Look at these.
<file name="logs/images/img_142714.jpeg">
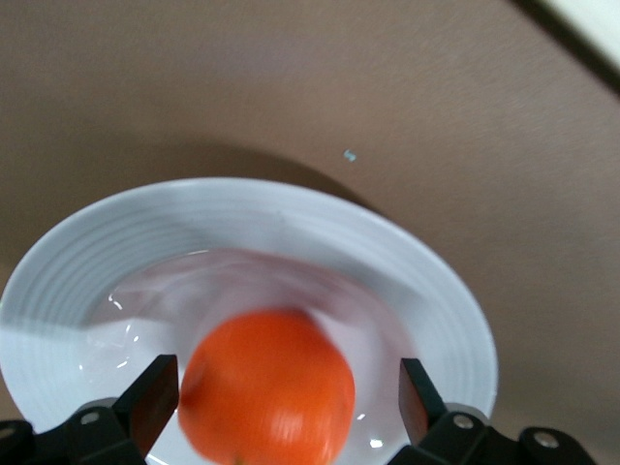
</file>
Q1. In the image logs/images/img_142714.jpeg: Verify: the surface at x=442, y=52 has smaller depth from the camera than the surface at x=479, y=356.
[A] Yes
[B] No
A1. A

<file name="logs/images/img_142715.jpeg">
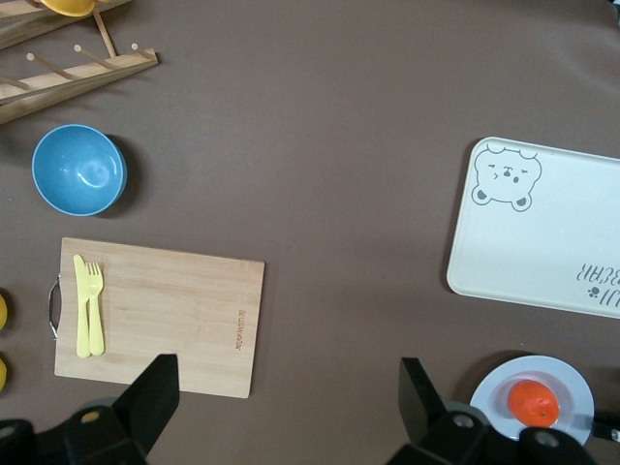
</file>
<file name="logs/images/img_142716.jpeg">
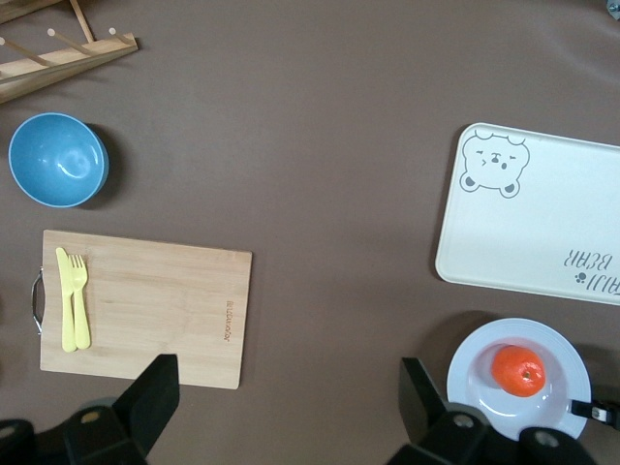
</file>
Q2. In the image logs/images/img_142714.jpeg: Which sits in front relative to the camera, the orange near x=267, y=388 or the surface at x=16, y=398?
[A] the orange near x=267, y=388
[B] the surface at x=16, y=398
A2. A

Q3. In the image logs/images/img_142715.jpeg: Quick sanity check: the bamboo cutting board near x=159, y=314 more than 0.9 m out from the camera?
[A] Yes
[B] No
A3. B

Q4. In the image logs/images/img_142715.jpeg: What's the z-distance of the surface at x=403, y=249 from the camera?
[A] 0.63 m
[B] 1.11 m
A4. A

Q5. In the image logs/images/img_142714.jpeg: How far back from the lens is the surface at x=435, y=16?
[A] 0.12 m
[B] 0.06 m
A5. A

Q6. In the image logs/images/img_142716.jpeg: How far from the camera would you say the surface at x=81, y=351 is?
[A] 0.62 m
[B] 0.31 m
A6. A

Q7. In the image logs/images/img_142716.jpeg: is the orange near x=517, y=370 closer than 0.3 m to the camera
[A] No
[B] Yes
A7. A

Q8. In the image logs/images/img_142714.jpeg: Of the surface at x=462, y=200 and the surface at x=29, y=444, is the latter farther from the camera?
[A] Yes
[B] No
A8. B

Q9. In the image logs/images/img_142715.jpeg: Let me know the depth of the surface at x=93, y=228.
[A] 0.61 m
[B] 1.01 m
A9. A

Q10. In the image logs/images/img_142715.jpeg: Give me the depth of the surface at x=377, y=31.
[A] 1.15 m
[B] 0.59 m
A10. B

